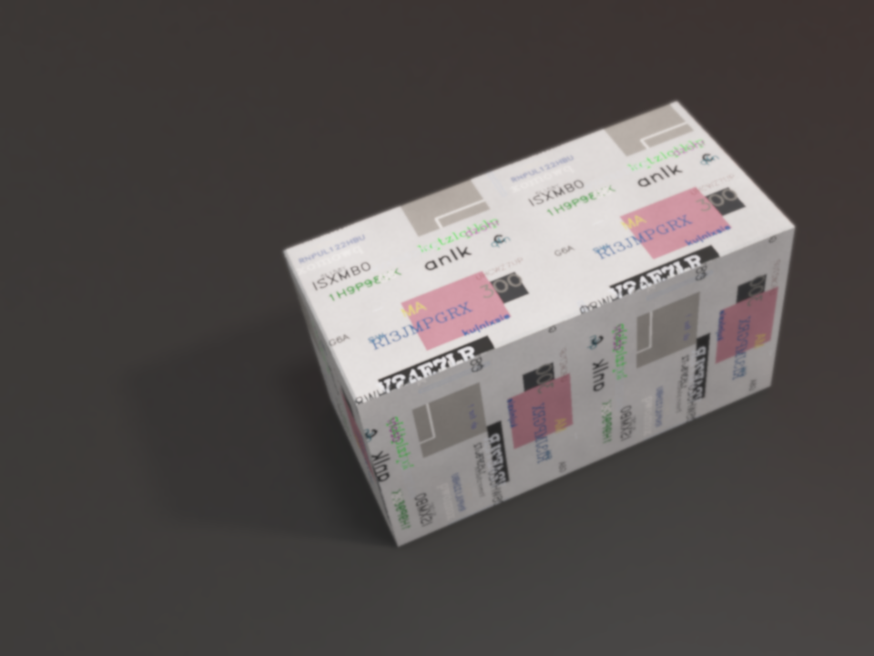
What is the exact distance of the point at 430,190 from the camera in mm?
449

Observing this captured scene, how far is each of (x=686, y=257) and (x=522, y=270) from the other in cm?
4.4

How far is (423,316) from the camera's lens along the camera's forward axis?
31.0 cm

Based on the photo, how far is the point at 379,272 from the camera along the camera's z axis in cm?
32.3

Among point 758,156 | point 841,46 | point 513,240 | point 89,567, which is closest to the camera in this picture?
point 513,240

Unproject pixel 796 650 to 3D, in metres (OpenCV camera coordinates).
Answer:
(0.097, 0.087, 0.313)

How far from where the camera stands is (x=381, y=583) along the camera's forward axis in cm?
34.2

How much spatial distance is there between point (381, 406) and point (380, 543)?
6.8 centimetres

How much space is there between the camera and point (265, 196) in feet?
1.51

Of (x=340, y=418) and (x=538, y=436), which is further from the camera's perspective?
(x=340, y=418)

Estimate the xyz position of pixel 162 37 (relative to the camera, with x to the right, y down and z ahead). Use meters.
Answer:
(-0.128, -0.135, 0.540)

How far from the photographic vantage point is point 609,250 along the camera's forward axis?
0.32m

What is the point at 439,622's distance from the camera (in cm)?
33.1

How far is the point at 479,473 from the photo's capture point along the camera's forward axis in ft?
1.11

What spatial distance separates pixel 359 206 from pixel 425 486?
151mm

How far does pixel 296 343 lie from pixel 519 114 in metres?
0.14

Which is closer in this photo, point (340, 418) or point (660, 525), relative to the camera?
point (660, 525)

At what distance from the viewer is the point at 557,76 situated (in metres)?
0.48

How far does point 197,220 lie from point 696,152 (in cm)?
20.6

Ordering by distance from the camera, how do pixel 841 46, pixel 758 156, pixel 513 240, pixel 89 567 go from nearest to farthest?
pixel 513 240 → pixel 89 567 → pixel 758 156 → pixel 841 46

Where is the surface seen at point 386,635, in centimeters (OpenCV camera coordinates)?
(-1.4, 8.8, 33.1)

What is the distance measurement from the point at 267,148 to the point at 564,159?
0.572 ft

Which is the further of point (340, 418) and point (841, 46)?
point (841, 46)
